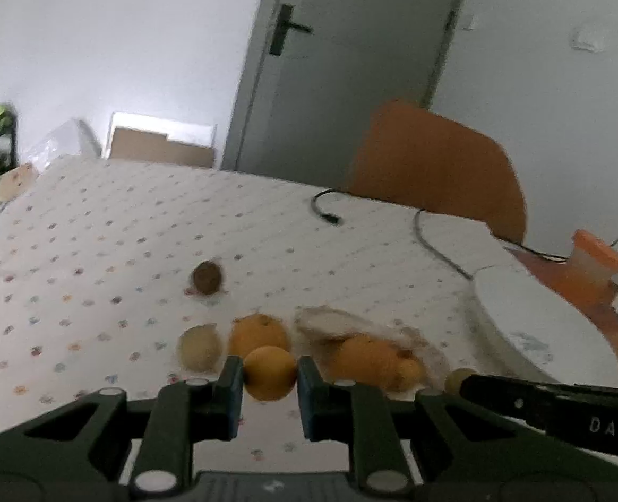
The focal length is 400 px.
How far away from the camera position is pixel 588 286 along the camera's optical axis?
49.0 centimetres

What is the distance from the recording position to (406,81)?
65.31 inches

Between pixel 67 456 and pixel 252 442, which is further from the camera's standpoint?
pixel 252 442

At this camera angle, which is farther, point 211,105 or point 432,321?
point 211,105

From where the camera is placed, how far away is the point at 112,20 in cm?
126.7

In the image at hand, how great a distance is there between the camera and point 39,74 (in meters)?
1.273

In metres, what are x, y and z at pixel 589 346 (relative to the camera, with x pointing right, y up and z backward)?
(0.321, -0.101, -0.356)

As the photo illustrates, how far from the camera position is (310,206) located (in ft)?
1.635

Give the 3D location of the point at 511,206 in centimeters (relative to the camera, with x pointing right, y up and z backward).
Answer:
(46.9, 10.7, -83.0)

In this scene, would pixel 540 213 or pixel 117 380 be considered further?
pixel 540 213

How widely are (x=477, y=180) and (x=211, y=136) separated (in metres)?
1.133

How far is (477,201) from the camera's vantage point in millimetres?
852

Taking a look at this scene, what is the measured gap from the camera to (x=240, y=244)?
1.204ft

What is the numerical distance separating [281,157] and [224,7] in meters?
0.707

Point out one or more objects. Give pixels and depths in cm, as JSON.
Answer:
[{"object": "small orange", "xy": [270, 373], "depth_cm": 13.5}]

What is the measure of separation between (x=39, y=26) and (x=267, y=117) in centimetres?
110.4

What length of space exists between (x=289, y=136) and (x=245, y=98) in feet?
0.831

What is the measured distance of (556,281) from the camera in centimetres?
55.0
